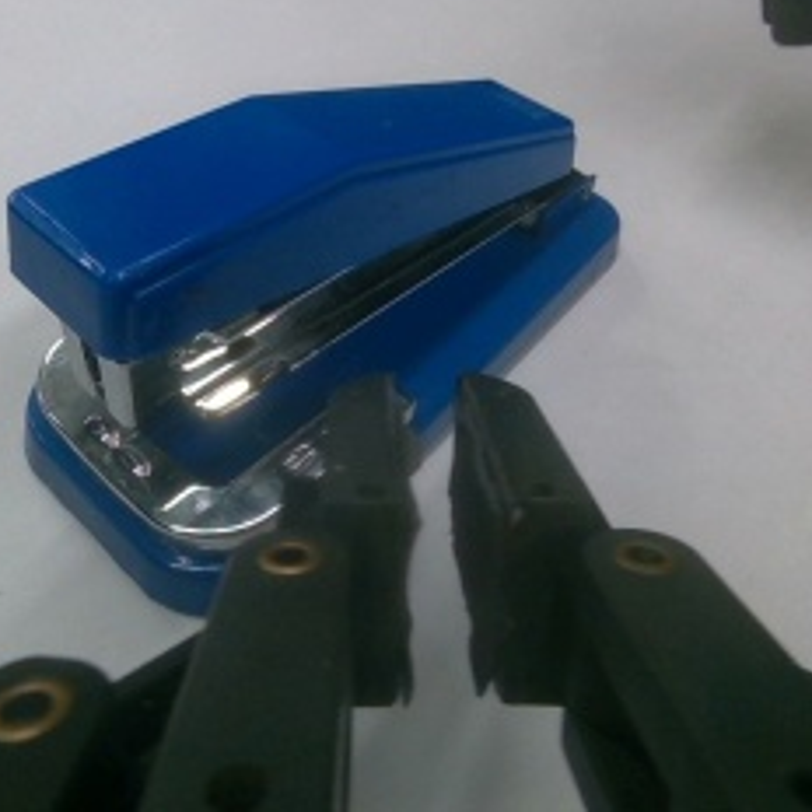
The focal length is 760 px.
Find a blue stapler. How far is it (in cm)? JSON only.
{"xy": [327, 239], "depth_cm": 10.8}
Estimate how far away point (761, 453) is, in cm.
14.9
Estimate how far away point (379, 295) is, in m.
0.133
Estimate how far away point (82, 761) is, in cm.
5.2
